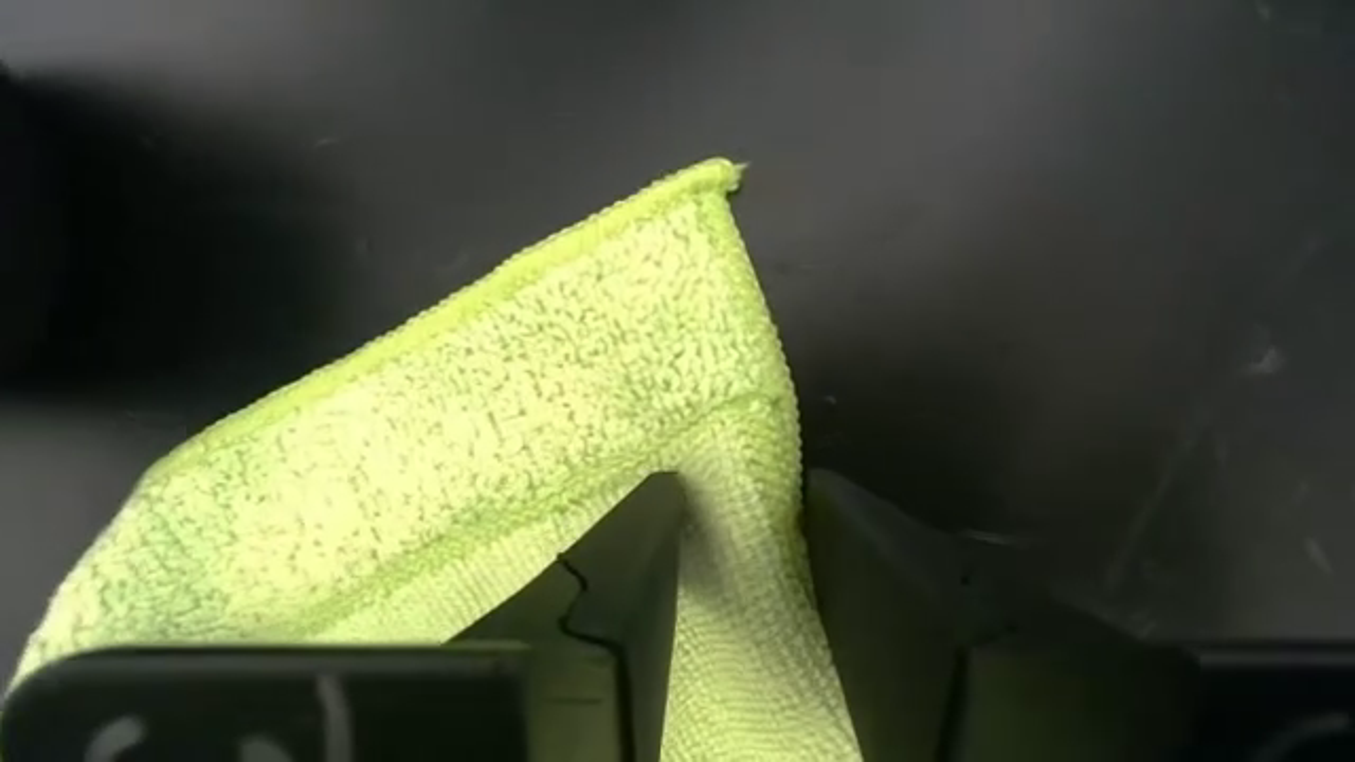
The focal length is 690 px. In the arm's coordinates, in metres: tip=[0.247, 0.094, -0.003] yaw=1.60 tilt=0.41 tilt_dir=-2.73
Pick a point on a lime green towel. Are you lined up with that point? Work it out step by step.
Lime green towel: pixel (731, 456)
Spot straight below the gripper: (746, 507)
Error right in the image: about -0.002 m
Error up in the image: about 0.009 m
Image right, in the arm's axes = (cos(yaw), sin(yaw)) = (cos(1.60), sin(1.60)) = (-0.029, 1.000)
Image up, in the arm's axes = (-sin(yaw), cos(yaw)) = (-1.000, -0.029)
Move = error right * image right + error up * image up = -0.002 * (-0.029, 1.000) + 0.009 * (-1.000, -0.029) = (-0.009, -0.002) m
Goal = tip + move = (0.247, 0.094) + (-0.009, -0.002) = (0.238, 0.092) m
Distance to move = sqrt((-0.009)^2 + (-0.002)^2) = 0.009 m
Lined up (within 0.02 m)? 0.009 < 0.02, so yes
